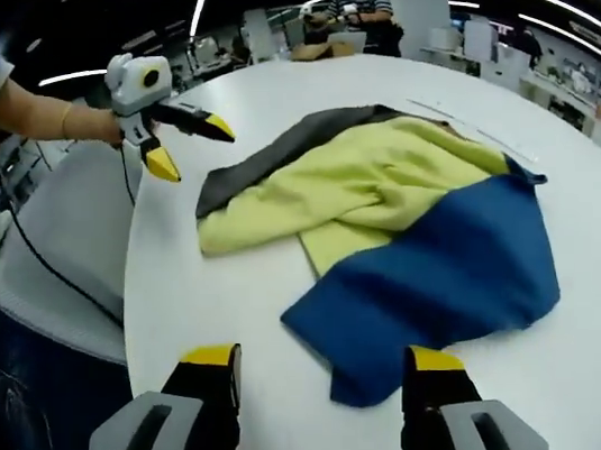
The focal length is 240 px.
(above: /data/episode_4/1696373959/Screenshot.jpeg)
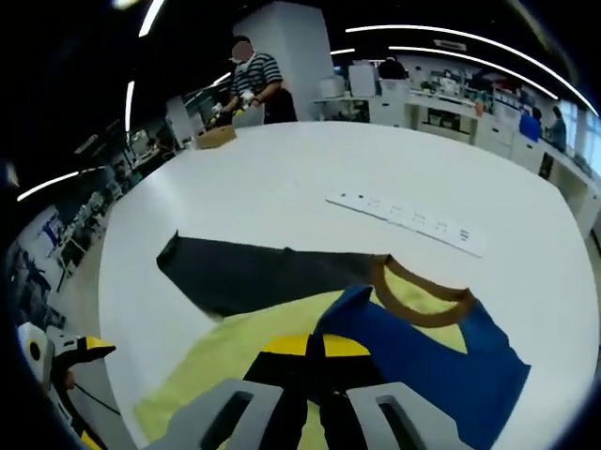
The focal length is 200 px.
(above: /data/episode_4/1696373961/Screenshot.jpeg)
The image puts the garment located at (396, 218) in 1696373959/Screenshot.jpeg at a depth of 17 cm.
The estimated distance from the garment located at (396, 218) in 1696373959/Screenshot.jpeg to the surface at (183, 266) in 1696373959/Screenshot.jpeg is 20 cm.
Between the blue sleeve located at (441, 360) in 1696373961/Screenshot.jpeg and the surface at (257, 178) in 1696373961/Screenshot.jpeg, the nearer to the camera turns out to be the blue sleeve located at (441, 360) in 1696373961/Screenshot.jpeg.
